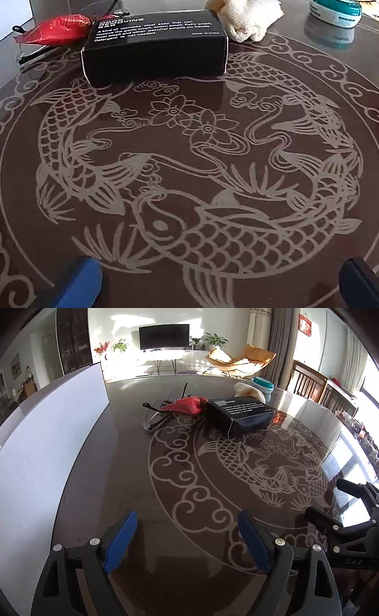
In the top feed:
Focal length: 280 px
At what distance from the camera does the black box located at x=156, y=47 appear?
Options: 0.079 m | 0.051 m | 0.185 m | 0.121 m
0.185 m
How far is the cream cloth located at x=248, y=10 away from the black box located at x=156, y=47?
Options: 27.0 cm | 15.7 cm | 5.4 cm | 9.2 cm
9.2 cm
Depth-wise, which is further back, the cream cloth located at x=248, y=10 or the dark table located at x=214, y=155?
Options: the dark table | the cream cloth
the cream cloth
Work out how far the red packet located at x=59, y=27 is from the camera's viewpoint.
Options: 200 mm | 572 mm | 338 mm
200 mm
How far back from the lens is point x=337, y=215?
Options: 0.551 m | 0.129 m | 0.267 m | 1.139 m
0.129 m
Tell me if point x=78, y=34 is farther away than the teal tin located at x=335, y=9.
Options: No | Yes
No
